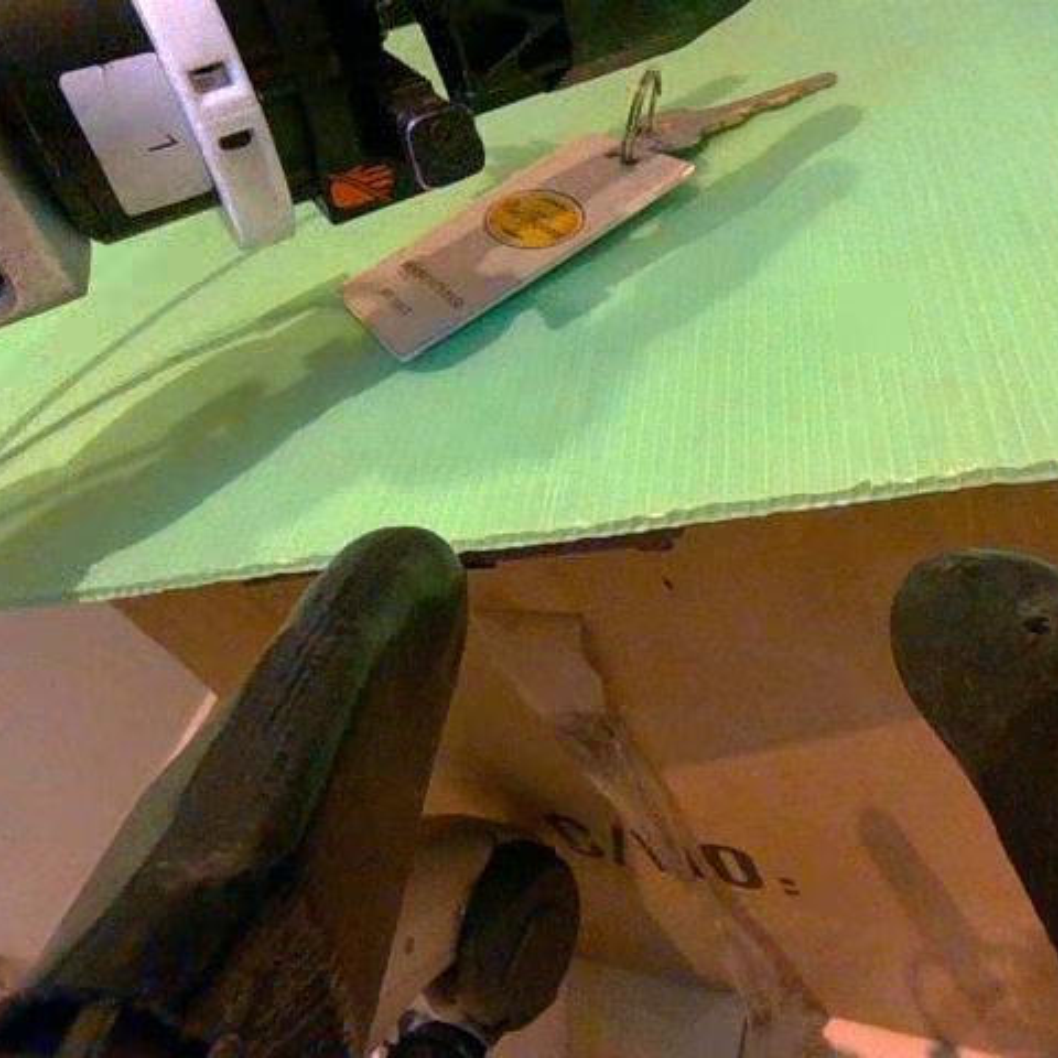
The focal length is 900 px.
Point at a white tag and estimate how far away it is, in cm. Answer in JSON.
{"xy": [512, 241], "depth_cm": 22.1}
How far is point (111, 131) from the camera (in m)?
0.14
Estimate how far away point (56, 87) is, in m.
0.14
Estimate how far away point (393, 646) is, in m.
0.08
